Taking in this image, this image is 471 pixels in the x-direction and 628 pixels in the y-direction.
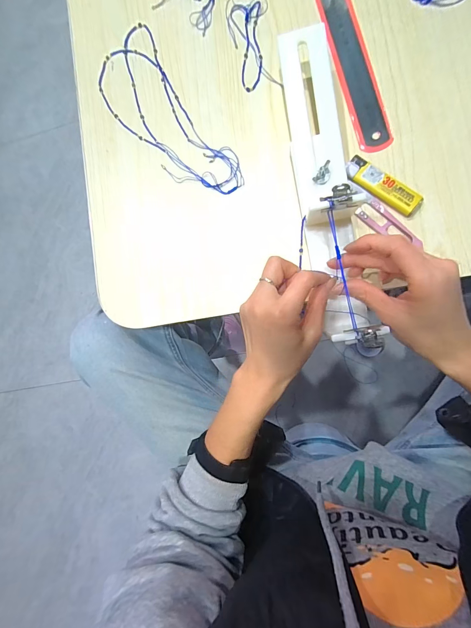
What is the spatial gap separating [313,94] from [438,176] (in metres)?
0.15

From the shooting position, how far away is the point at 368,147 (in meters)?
0.32

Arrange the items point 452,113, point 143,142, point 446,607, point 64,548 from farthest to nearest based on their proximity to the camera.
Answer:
point 64,548 → point 143,142 → point 452,113 → point 446,607

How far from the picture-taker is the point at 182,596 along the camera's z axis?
238 mm

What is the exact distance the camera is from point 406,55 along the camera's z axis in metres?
0.32

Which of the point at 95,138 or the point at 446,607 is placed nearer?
the point at 446,607

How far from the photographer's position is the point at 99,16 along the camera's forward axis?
1.265 ft

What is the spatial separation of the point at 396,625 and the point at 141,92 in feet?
1.82

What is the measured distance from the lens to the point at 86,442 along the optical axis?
886mm

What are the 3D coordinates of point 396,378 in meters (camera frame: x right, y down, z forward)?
(0.390, 0.157, 0.742)

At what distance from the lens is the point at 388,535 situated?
0.873 feet

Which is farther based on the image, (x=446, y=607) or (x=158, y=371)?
(x=158, y=371)

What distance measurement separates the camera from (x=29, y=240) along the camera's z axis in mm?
959

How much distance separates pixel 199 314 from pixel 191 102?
9.83 inches

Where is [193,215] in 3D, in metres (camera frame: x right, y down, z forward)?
(-0.048, -0.114, 0.354)

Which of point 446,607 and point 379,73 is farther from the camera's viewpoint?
point 379,73

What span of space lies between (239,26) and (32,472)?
1162 mm

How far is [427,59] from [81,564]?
4.211 ft

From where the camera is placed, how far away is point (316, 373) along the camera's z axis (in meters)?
0.80

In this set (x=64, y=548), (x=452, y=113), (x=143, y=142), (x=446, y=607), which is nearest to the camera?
(x=446, y=607)

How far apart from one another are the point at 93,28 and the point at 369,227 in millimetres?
422

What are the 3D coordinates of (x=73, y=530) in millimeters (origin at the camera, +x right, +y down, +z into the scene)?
(-464, 622, 880)

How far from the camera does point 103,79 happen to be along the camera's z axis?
380 mm
